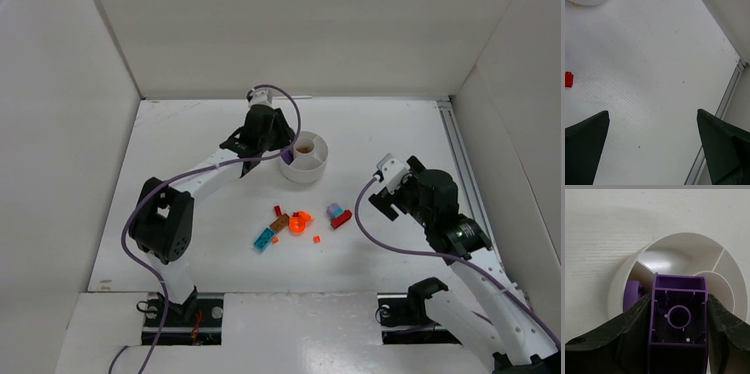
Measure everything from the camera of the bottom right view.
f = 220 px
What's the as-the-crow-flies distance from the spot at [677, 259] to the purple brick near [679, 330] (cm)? 19.7 centimeters
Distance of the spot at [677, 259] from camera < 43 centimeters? yes
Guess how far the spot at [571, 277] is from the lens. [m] 0.269 meters
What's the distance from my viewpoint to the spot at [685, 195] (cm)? 33.6 centimeters
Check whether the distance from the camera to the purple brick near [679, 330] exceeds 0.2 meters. no
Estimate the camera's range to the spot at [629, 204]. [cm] 30.1 centimeters
